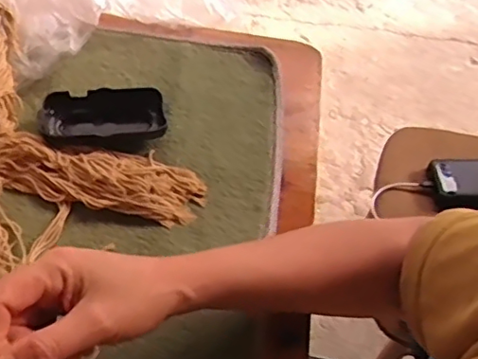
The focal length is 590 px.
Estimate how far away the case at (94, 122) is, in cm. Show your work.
Edge pixels: (37, 119), (165, 117)
Real size ≈ 11.8 cm
Size in pixels = √((165 - 37)² + (119 - 117)²) = 128 px
Depth = focal length × real size / size in pixels = 590 × 11.8 / 128 = 54.4 cm
